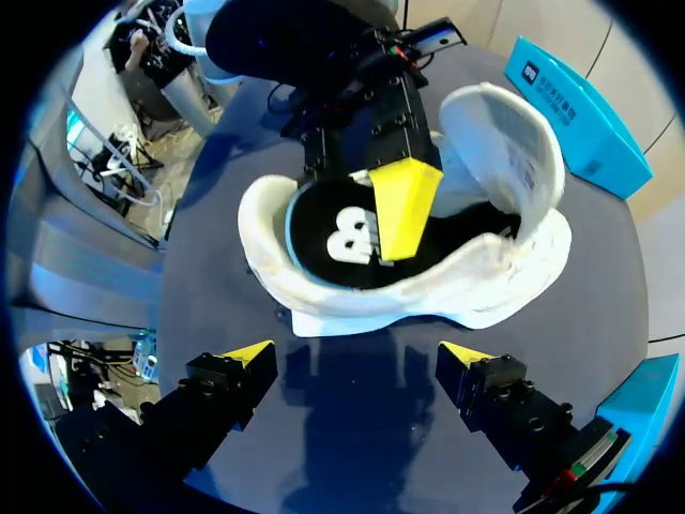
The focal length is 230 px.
<question>I'd like to know how much farther the surface at <265, 81> is than the surface at <490, 378> from where the camera is. Give it in metres.</question>
<answer>~0.26 metres</answer>
<question>I'd like to know how much farther the surface at <308, 360> is than the surface at <496, 377> from where the camera is. Give it in metres.</question>
<answer>~0.13 metres</answer>
<question>I'd like to know how much farther the surface at <221, 165> is than the surface at <325, 203> from where the camera is. Give it in metres.</question>
<answer>~0.13 metres</answer>
<question>Compute the depth of the surface at <319, 150> in camera coordinates. Give it in metres.</question>
<answer>~0.12 metres</answer>
<question>Give the 3D distance separating the surface at <265, 81> and the surface at <221, 165>. Give it in metres.</question>
<answer>~0.24 metres</answer>
<question>Length of the straight line joining the surface at <490, 378> and the surface at <319, 150>? Give it in metres.</question>
<answer>~0.14 metres</answer>
